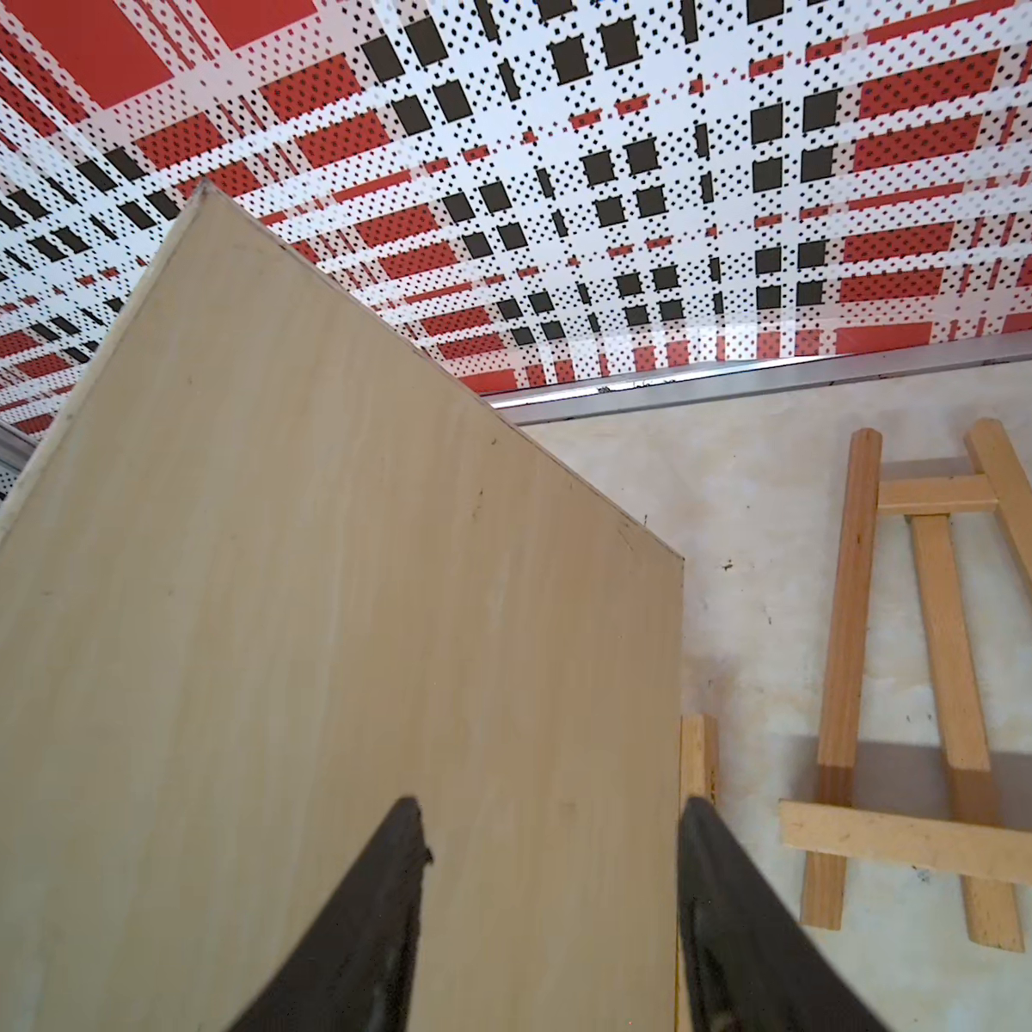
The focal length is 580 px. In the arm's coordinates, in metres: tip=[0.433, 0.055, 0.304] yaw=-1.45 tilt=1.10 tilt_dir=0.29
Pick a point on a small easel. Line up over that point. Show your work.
Small easel: at (962, 643)
Spot straight below the gripper: (703, 910)
Gap right in the picture ≈ 0.164 m
Gap up in the picture ≈ 0.119 m
Picture right, in the arm's axes = (cos(yaw), sin(yaw)) = (cos(-1.45), sin(-1.45)) = (0.121, -0.993)
Picture up, in the arm's axes = (-sin(yaw), cos(yaw)) = (0.993, 0.121)
Move = gap right · picture right + gap up · picture up = 0.164 · (0.121, -0.993) + 0.119 · (0.993, 0.121) = (0.138, -0.148) m
Goal = tip + move = (0.433, 0.055) + (0.138, -0.148) = (0.571, -0.093) m
Distance to move = √(0.138² + (-0.148)²) = 0.202 m
Already lined up (within 0.02 m)? 0.202 ≥ 0.02, so no
